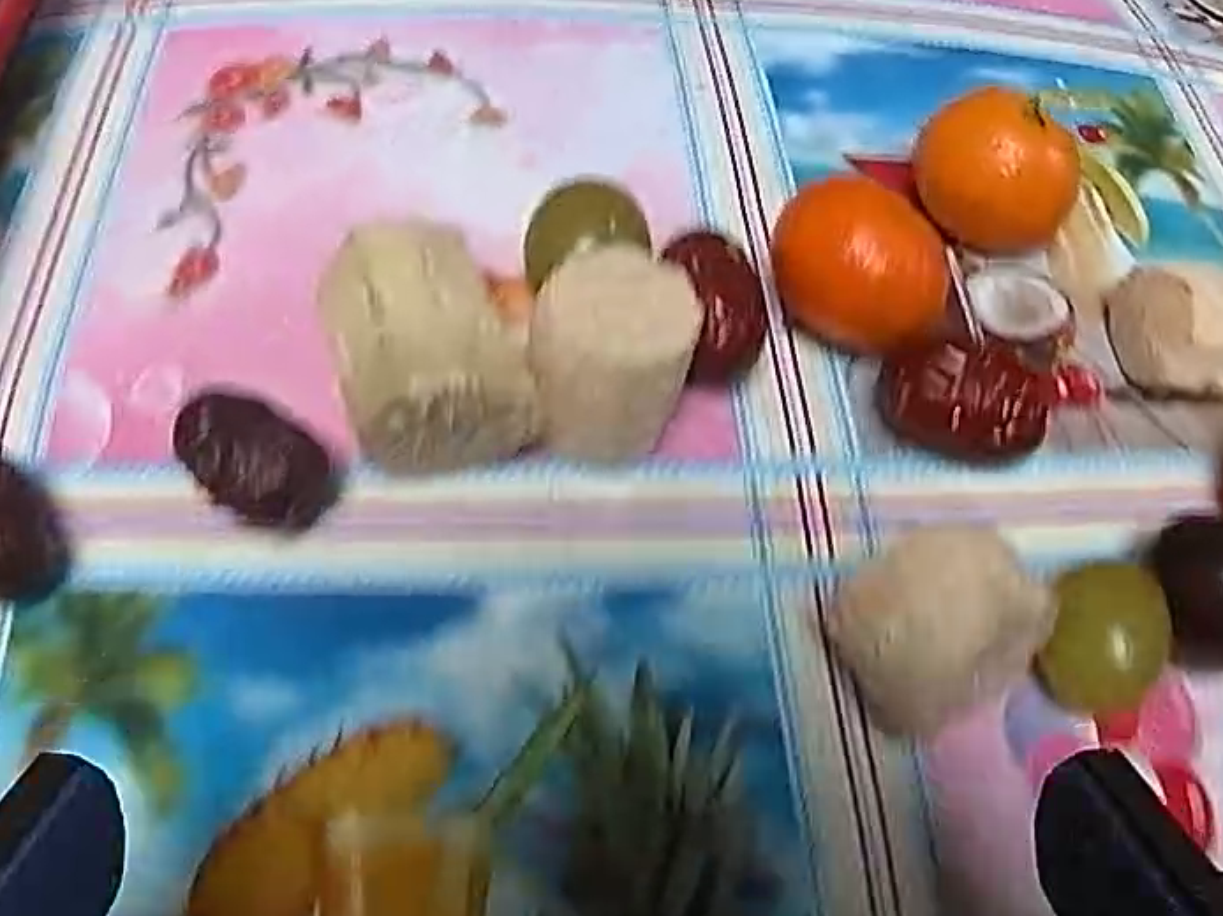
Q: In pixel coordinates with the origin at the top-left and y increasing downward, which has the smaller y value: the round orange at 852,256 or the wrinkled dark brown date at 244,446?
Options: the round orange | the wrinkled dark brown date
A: the round orange
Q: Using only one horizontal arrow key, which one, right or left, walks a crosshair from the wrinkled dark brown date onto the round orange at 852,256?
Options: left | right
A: right
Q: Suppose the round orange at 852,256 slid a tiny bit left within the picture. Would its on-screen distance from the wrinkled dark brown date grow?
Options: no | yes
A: no
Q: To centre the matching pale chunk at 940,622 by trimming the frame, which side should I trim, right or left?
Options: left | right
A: left
